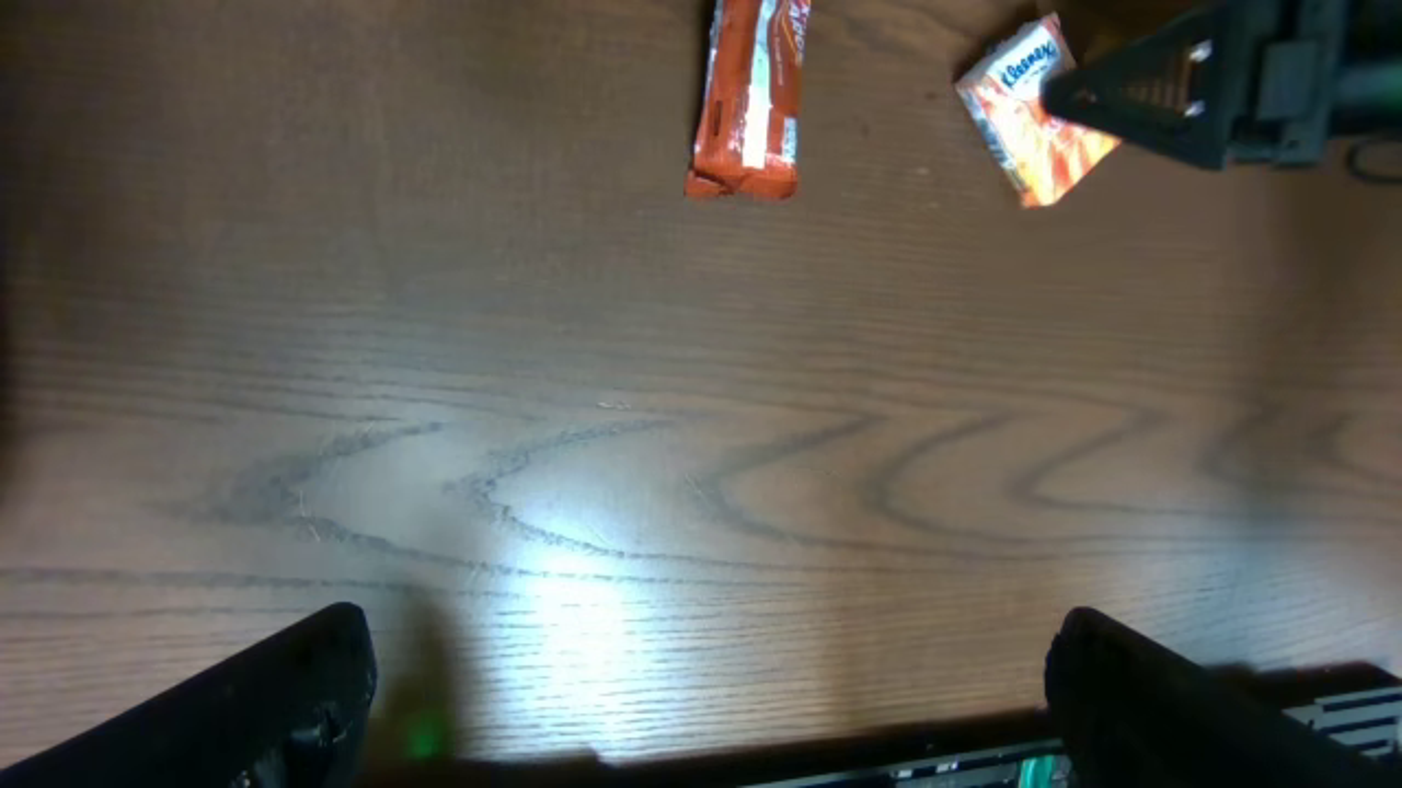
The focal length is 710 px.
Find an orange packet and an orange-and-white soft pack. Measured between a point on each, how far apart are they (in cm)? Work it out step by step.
Orange packet: pixel (748, 134), depth ≈ 30.7 cm
Orange-and-white soft pack: pixel (1048, 149), depth ≈ 34.8 cm
Difference in the image plane ≈ 15.0 cm
Depth difference = 34.8 - 30.7 = 4.1 cm
Straight-line distance = √(difference in the image plane² + depth difference²) = √(15.0² + 4.1²) = 15.6 cm
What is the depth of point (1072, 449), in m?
0.421
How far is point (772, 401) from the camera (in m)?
0.368
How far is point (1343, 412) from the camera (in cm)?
46.9
